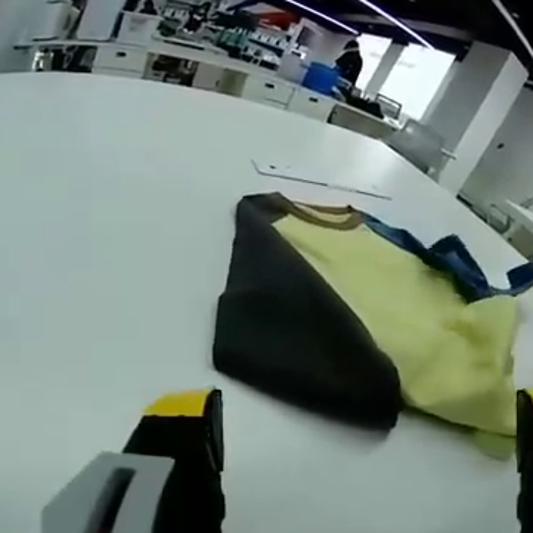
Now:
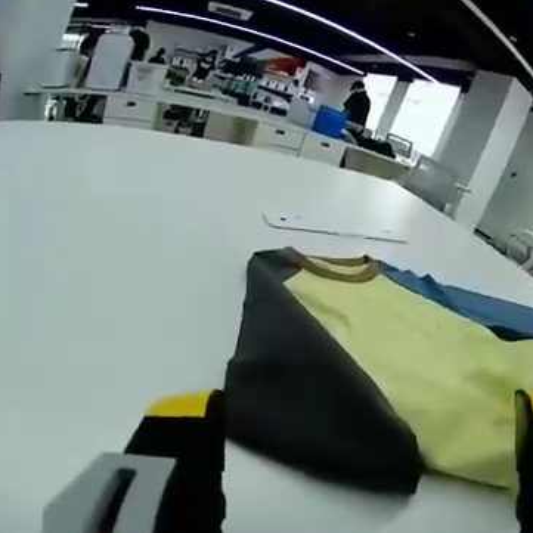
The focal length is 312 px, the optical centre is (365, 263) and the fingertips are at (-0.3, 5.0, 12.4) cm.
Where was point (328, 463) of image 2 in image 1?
[313, 393]
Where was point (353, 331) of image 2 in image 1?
[337, 273]
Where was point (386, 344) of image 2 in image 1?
[368, 288]
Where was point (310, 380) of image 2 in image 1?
[298, 313]
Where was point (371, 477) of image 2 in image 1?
[354, 408]
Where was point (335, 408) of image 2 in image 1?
[321, 341]
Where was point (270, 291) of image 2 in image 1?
[259, 231]
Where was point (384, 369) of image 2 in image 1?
[367, 310]
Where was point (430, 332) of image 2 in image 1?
[410, 281]
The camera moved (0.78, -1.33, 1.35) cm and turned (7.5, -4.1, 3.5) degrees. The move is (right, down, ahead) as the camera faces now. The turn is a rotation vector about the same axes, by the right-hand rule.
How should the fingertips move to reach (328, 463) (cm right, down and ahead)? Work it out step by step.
In image 1: (313, 393)
Lens distortion: too large to triangulate
Estimated depth ≈ 15.6 cm
Right of the camera ≈ -2.2 cm
Down from the camera ≈ 11.9 cm
Offset = (right, down, depth) − fingertips = (-2.2, 11.9, 15.6) − (-0.3, 5.0, 12.4) = (-1.9, 6.9, 3.2) cm
If I closed now, would that point be between the fingertips? no
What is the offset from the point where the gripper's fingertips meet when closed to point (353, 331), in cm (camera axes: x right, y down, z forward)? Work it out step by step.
In image 1: (337, 273)
Lens distortion: small
With the camera's turn undone = (337, 273) rotated by (-7.5, 4.1, -3.5) degrees = (361, 315)
Parallax in y = 315 − 331 = -16 px
Pixels from centre = 315 − 263 = 52 px
Depth = (focal length × move down − pixels from centre × move ahead) ÷ parallax = (312 × (-1.33) − 52 × 1.35) ÷ (-16) = (-414.96 − 70.2) ÷ (-16) = -485.16 ÷ (-16) = 30.3 cm
Right of the camera = (x − centre x) × depth ÷ focal length = (353 − 365) × 30.3 ÷ 312 = -1.2 cm
Down from the camera = (y − centre y) × depth ÷ focal length = (331 − 263) × 30.3 ÷ 312 = 6.6 cm
Offset = (right, down, depth) − fingertips = (-1.2, 6.6, 30.3) − (-0.3, 5.0, 12.4) = (-0.9, 1.6, 17.9) cm
If I closed now, would that point be between the fingertips? no
